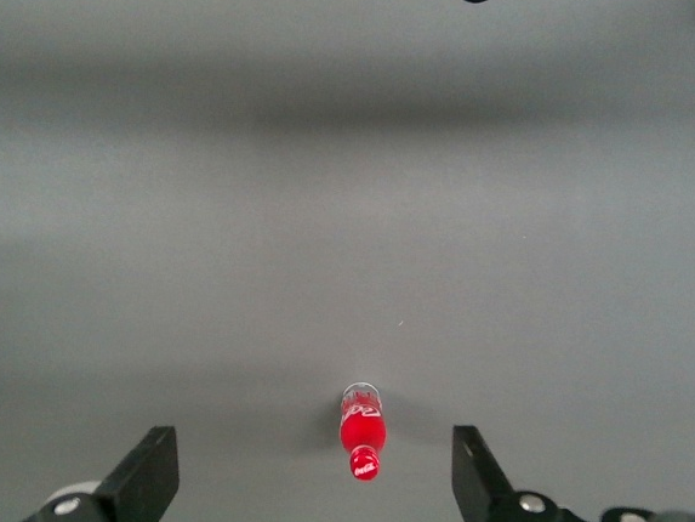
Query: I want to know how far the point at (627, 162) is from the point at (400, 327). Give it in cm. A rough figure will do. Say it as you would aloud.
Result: thirty-six centimetres
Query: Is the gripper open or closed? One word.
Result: Open
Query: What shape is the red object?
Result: It is a rounded bottle shape that narrows to a neck with a cap.
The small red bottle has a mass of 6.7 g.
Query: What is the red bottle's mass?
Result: 6.7 g
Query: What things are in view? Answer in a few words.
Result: Small red bottle, black gripper fingers, grey surface
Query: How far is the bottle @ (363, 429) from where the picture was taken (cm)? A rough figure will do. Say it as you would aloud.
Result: fifty-five centimetres
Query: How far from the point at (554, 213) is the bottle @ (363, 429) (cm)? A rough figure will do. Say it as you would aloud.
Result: thirty-six centimetres
